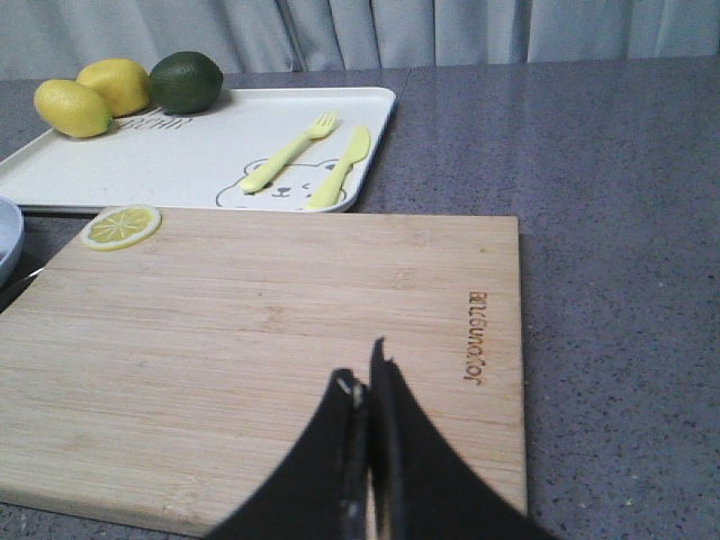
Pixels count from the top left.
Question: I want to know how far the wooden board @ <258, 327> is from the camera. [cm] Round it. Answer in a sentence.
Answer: That's 32 centimeters.

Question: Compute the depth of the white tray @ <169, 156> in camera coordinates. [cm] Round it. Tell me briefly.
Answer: Maybe 56 centimeters.

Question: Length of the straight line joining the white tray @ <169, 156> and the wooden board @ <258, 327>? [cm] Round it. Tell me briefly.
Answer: Close to 30 centimeters.

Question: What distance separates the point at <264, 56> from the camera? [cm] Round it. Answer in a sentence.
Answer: It's 75 centimeters away.

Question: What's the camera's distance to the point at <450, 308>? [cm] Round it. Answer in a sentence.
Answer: The camera is 32 centimeters from the point at <450, 308>.

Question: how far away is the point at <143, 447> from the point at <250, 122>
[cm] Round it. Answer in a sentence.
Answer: My estimate is 42 centimeters.

